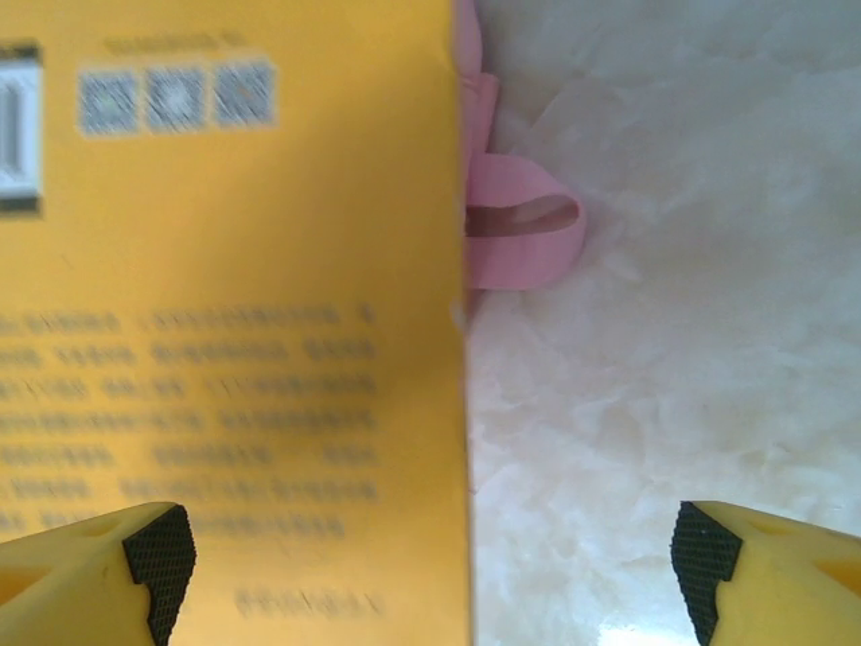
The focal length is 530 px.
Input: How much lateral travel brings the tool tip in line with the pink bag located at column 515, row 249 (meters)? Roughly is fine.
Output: 0.04 m right
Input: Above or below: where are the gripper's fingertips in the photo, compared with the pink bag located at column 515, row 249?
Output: below
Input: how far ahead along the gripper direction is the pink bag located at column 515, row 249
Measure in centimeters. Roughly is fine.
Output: roughly 16 cm
